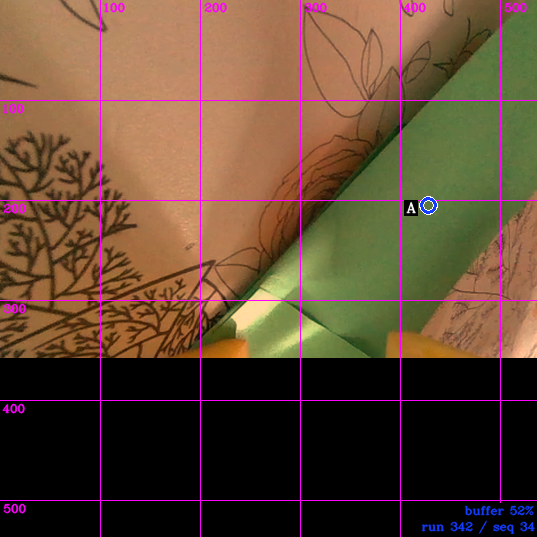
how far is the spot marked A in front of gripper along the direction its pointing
~1.2 inches
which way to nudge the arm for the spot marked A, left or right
Right
